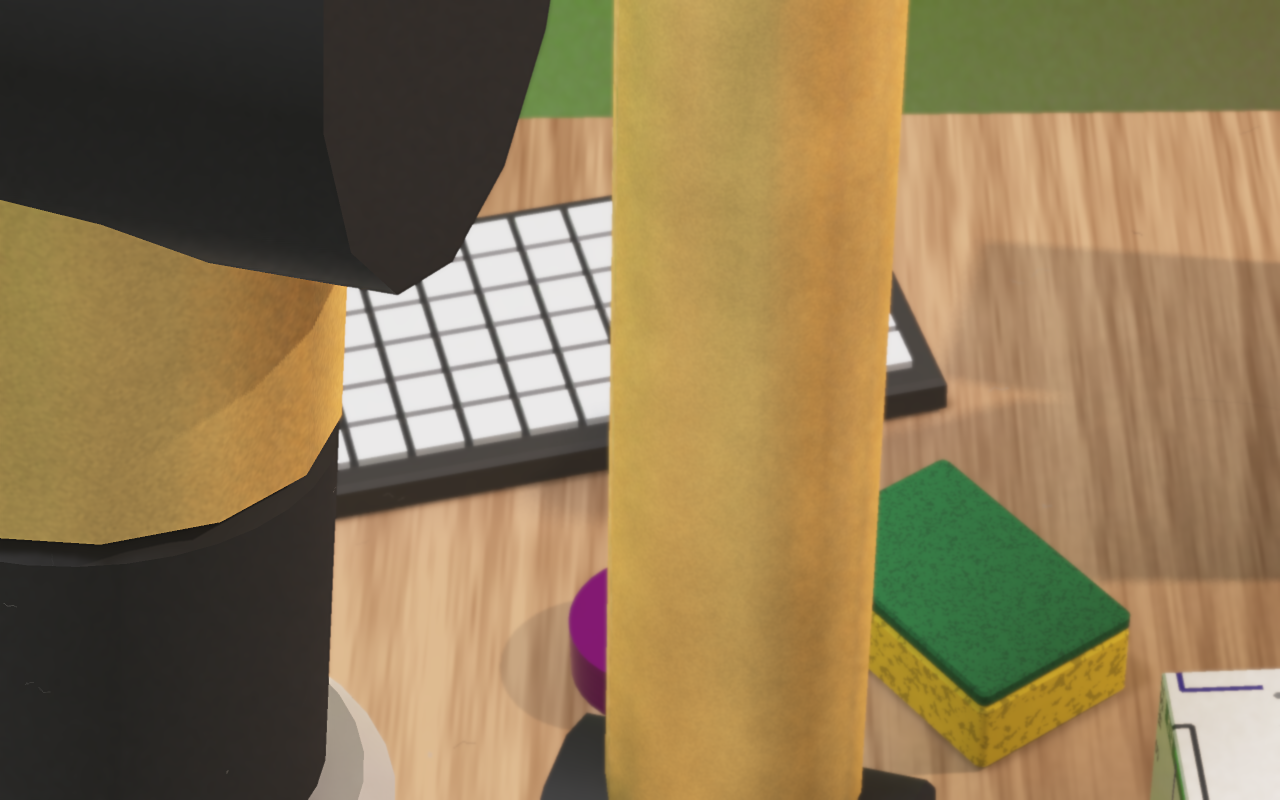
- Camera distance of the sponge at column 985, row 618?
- I'd estimate 111.4 centimetres.
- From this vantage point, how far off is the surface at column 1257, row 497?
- About 120.1 centimetres from the camera.
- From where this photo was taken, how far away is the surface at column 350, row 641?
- Its depth is about 116.1 centimetres.
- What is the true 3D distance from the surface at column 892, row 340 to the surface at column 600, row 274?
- That's roughly 10.5 centimetres.
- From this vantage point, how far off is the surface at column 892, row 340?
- Roughly 123.9 centimetres from the viewpoint.
